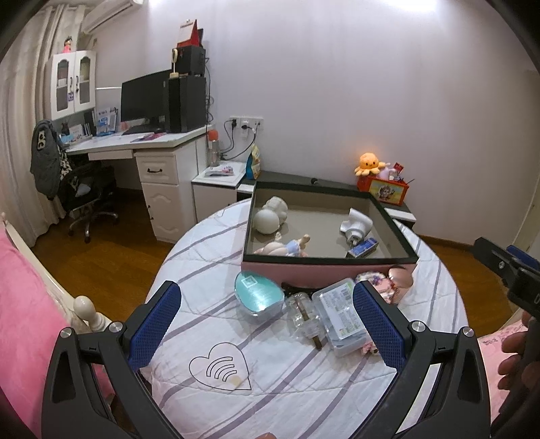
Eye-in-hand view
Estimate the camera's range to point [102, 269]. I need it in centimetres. About 107.0 cm from the camera.
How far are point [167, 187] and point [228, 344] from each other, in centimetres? roughly 109.6 cm
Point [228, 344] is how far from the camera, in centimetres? 20.7 cm from the camera.
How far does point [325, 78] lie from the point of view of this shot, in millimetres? 1065 mm from the camera.
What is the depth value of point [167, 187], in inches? It's about 43.6 in away.
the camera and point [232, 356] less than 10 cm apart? No.
